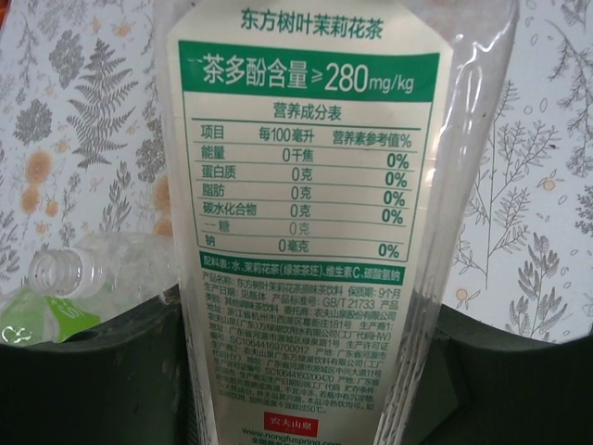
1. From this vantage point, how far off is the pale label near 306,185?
6.3 cm
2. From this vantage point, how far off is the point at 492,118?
30.0 cm
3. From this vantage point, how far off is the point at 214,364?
7.9 cm
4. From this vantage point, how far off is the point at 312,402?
7.7 cm
